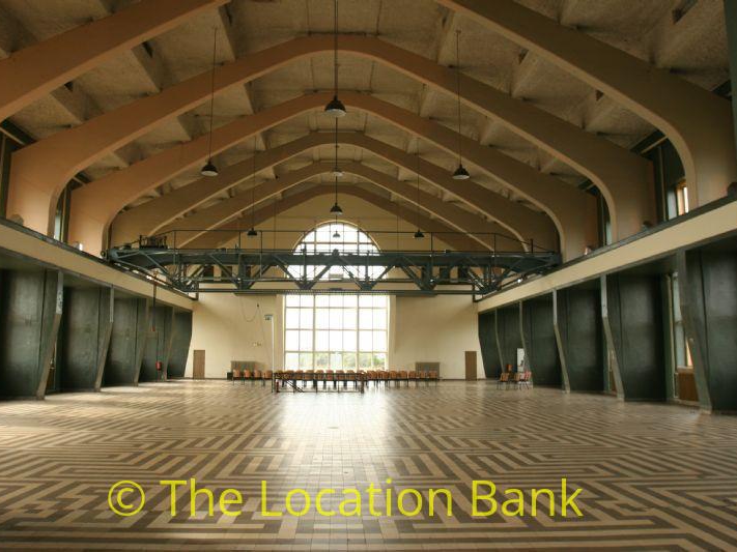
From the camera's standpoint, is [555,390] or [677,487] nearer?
[677,487]

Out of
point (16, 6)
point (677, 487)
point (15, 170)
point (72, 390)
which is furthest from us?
point (72, 390)

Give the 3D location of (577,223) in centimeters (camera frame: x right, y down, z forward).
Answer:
(783, -198, 2272)

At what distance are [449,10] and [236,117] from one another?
29.9ft

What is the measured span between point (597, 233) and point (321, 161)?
14.0m

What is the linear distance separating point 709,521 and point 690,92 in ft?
41.3

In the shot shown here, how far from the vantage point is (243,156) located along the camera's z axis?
26.0 m

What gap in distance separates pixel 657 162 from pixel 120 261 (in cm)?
1884

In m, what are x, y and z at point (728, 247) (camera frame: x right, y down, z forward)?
(8.46, -0.68, 14.37)

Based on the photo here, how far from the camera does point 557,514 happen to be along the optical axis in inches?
215

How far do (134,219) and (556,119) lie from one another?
16822 mm

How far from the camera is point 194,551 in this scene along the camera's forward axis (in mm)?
4358

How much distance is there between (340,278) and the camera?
77.2 feet

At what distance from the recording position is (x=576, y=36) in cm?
1464

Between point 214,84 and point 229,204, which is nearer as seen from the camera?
point 214,84

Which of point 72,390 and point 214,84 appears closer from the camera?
point 214,84

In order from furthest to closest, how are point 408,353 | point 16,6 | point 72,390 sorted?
1. point 408,353
2. point 72,390
3. point 16,6

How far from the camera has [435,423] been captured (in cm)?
1258

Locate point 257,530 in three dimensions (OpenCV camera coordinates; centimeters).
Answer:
(-90, 207, 487)

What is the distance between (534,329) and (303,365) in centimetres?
1368

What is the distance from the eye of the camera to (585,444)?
31.6 feet

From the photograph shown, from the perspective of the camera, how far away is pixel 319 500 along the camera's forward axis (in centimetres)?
585

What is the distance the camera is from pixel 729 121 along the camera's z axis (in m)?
14.8
